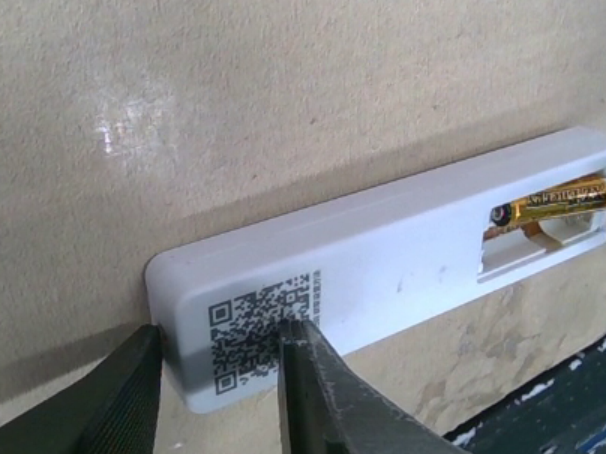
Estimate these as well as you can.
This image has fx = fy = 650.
(1) Which is the more faraway one, the spot at pixel 30,348 or the spot at pixel 555,59? Reply in plain English.
Solution: The more distant is the spot at pixel 555,59.
(2) Which is the more faraway one, the spot at pixel 306,357 or the spot at pixel 588,9? Reply in plain English.
Solution: The more distant is the spot at pixel 588,9.
(3) How far does the spot at pixel 326,177 lie from the point of view of this shot? Give it in meters. Reply in plain English.
Solution: Estimated at 0.164 m.
